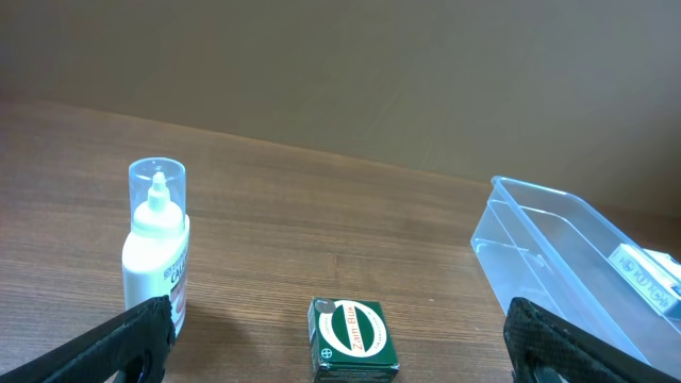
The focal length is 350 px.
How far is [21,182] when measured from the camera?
364 mm

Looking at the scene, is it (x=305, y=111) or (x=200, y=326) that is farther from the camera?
(x=305, y=111)

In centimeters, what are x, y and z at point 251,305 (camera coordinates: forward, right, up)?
(30.1, -7.9, -9.9)

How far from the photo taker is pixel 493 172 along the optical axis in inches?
26.68

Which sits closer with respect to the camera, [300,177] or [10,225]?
[10,225]

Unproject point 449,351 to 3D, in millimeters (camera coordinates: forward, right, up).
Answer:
(311, 98, -144)

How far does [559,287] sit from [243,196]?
1.176ft

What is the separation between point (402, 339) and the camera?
1.018ft

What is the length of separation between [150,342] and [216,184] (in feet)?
1.275

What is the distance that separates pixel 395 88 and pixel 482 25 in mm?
162

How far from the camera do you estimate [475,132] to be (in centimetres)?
63.0

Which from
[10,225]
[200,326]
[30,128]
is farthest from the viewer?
[30,128]

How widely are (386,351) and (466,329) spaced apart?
0.121m

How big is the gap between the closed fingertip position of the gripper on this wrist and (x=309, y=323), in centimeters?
20.9

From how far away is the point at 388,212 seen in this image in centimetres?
50.0

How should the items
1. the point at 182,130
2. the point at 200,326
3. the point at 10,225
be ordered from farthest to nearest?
the point at 182,130
the point at 10,225
the point at 200,326

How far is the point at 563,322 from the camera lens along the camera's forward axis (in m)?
0.076

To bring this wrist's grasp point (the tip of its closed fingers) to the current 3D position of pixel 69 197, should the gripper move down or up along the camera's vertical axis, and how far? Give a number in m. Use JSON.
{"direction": "up", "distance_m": 0.029}

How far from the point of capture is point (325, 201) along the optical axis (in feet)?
1.577

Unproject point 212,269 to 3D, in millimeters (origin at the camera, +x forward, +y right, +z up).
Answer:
(326, -123, -73)

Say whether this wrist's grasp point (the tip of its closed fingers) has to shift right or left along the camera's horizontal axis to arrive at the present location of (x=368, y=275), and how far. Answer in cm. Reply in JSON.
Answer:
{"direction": "right", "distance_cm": 3.0}

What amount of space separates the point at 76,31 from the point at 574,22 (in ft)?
2.477

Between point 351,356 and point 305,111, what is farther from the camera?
point 305,111

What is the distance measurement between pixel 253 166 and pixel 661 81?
72.1cm

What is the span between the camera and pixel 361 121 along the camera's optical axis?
1.973ft

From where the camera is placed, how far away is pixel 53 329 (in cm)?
24.2

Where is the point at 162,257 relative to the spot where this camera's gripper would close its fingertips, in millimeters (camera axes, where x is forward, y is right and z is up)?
(101, -102, -4)
